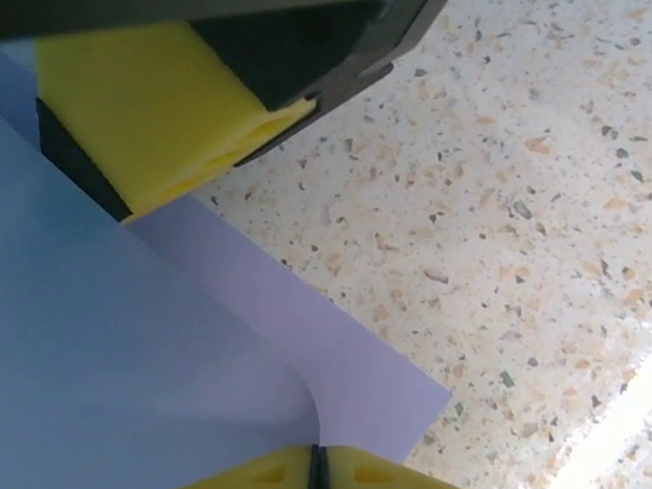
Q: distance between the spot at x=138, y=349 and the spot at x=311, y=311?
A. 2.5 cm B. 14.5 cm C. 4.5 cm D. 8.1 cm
C. 4.5 cm

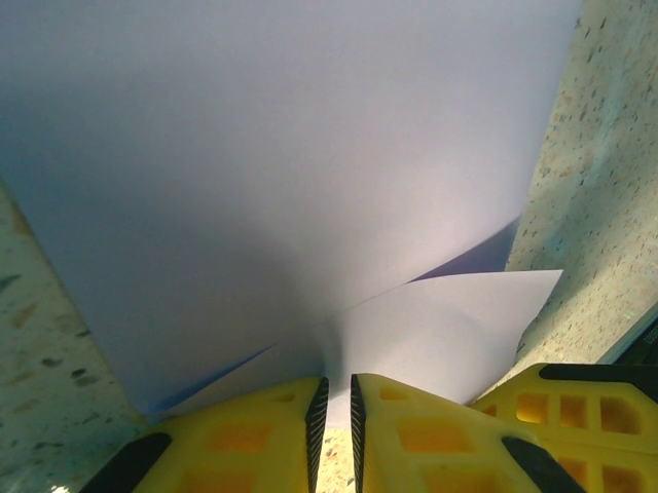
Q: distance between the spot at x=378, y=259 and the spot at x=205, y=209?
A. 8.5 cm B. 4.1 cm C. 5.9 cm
B. 4.1 cm

